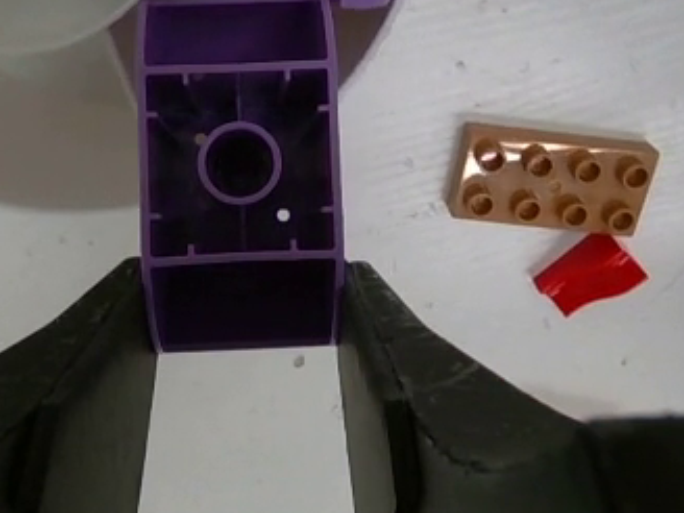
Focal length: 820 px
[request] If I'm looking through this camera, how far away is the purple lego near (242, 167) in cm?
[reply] 14.3 centimeters
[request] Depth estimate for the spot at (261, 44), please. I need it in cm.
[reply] 14.3 centimeters
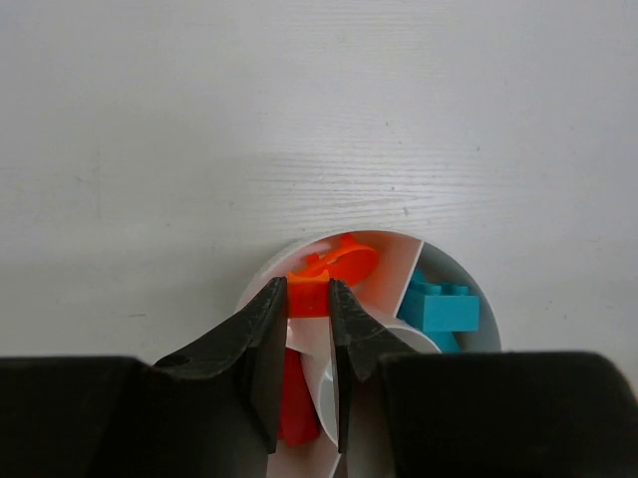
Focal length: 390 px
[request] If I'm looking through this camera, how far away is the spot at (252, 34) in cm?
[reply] 27.4 centimeters
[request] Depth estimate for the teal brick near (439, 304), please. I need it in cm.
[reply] 20.4 centimeters
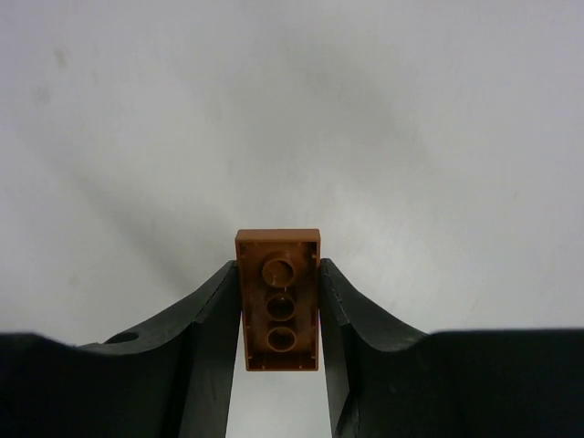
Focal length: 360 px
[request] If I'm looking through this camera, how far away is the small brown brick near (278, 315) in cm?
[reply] 14.0 centimeters
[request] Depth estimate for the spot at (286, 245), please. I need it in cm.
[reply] 13.5 centimeters
